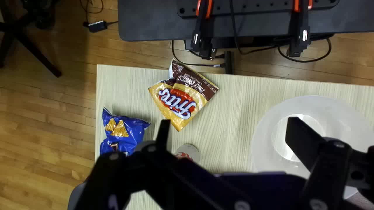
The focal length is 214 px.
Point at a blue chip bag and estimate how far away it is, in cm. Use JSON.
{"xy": [122, 131], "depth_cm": 50.3}
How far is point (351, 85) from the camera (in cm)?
42.4
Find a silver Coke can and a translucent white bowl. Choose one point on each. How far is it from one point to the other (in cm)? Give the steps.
Silver Coke can: pixel (188, 152), depth ≈ 47.0 cm
Translucent white bowl: pixel (263, 143), depth ≈ 44.3 cm
Offset across the image ≈ 15.6 cm
Depth offset = 47.0 - 44.3 = 2.7 cm
Distance = sqrt(offset across the image^2 + depth offset^2) = sqrt(15.6^2 + 2.7^2) = 15.8 cm
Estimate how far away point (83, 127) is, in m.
1.453
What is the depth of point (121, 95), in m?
0.541
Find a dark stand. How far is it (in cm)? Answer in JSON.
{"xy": [152, 20], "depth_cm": 47.8}
